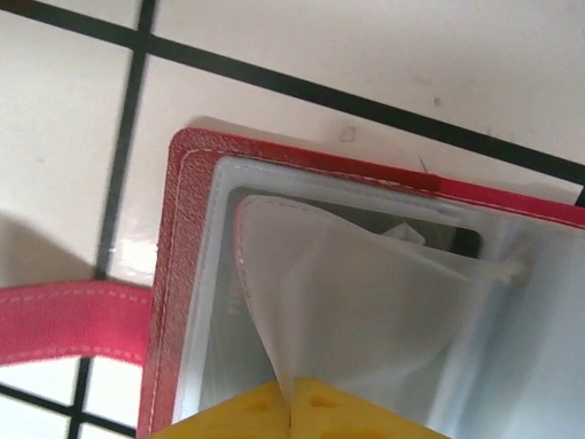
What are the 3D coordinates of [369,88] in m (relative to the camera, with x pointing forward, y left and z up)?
(0.095, -0.016, 0.027)

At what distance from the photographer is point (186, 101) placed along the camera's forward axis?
0.099 m

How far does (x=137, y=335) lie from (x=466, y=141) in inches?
3.52

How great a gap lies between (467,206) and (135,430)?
0.104m

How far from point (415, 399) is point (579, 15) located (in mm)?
86

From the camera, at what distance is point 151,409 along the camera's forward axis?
0.114 m

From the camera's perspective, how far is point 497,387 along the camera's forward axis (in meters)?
0.102

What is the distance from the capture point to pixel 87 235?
0.357ft

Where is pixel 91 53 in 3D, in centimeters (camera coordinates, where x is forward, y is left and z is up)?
(9.9, 4.4, 3.6)

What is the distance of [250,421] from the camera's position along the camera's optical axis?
71mm

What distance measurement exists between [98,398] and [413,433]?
9.1 cm

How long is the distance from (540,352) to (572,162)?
1.63 inches

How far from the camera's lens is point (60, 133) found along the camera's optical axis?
4.08 inches

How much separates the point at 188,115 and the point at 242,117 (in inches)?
0.47

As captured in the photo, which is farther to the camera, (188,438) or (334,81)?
(334,81)

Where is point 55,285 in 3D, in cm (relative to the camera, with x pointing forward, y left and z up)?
(10.9, 5.8, -1.6)

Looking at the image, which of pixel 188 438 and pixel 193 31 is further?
pixel 193 31

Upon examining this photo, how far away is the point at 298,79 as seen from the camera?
0.096 m

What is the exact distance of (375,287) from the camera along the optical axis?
0.321 feet

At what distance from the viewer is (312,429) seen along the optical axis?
0.068 metres

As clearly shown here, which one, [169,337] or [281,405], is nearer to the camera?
[281,405]
